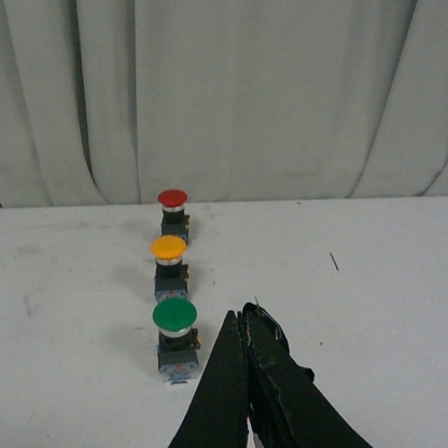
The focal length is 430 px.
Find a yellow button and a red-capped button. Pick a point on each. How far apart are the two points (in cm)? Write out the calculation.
Yellow button: pixel (168, 247), depth ≈ 45.5 cm
Red-capped button: pixel (170, 198), depth ≈ 55.1 cm
Gap across the image ≈ 5.7 cm
Depth gap = 55.1 - 45.5 = 9.6 cm
Distance = √(gap across the image² + depth gap²) = √(5.7² + 9.6²) = 11.2 cm
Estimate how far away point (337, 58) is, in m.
0.545
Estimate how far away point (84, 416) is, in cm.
37.5
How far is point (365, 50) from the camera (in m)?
0.544
